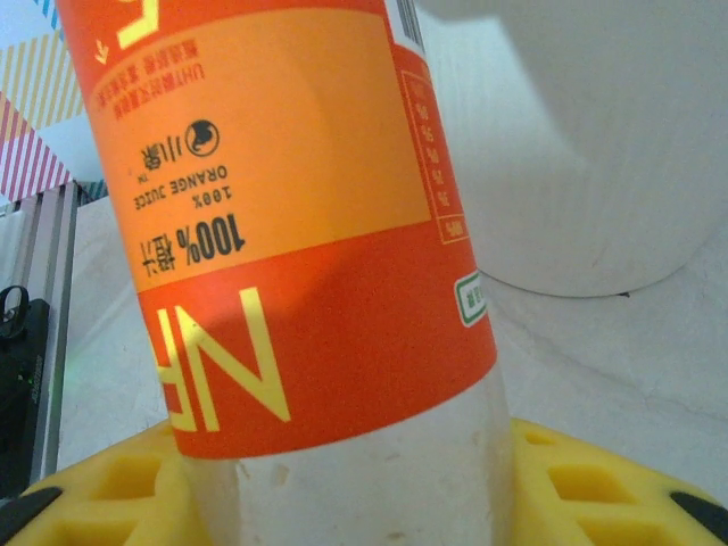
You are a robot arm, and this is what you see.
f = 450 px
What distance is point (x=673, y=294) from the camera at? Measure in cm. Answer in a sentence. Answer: In camera coordinates, point (x=673, y=294) has a depth of 32.3 centimeters.
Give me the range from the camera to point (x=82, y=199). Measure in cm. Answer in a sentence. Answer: Seen from the camera, point (x=82, y=199) lies at a depth of 58.2 centimeters.
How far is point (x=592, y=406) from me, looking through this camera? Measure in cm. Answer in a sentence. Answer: Point (x=592, y=406) is at a depth of 28.4 centimeters.
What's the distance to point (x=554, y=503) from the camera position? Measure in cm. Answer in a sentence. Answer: Point (x=554, y=503) is at a depth of 6.0 centimeters.
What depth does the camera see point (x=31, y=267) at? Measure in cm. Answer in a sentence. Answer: The camera is separated from point (x=31, y=267) by 48.7 centimeters.
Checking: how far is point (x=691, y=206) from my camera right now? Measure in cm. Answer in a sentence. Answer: The camera is separated from point (x=691, y=206) by 25.1 centimeters.
